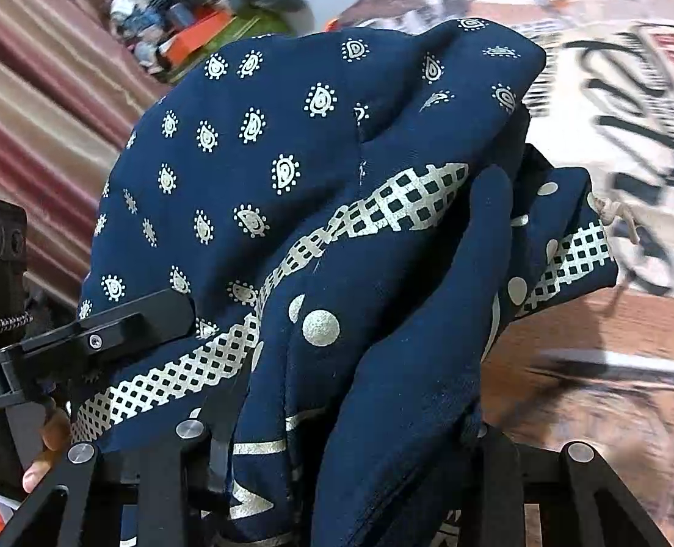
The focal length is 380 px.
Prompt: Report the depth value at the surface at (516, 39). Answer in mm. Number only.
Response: 106

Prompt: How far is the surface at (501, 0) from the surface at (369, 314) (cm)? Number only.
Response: 53.7

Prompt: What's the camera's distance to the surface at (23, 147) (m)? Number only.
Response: 1.123

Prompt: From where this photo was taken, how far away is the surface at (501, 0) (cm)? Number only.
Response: 38.2

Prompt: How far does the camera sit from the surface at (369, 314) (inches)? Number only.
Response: 3.3

